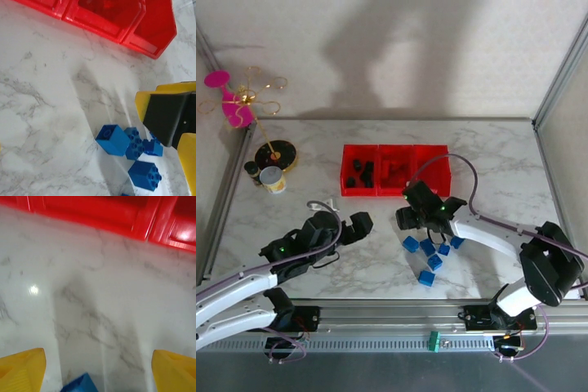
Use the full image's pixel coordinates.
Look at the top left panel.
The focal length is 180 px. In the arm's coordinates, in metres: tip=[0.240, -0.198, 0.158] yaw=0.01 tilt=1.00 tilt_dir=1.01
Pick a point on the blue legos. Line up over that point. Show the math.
Blue legos: at (130, 148)
Going straight down, the gripper lands at: (7, 137)
Error right in the picture ≈ 0.197 m
Error up in the picture ≈ -0.018 m
Picture right, in the arm's axes = (cos(yaw), sin(yaw)) = (cos(0.01), sin(0.01)) = (1.000, 0.010)
Picture up, in the arm's axes = (-sin(yaw), cos(yaw)) = (-0.010, 1.000)
Move = error right * picture right + error up * picture up = 0.197 * (1.000, 0.010) + (-0.018) * (-0.010, 1.000) = (0.197, -0.016) m
Target = tip + move = (0.240, -0.198) + (0.197, -0.016) = (0.437, -0.214) m
Distance to move = sqrt(0.197^2 + (-0.016)^2) = 0.198 m
Lined up before moving (within 0.02 m)? 0.198 >= 0.02, so no
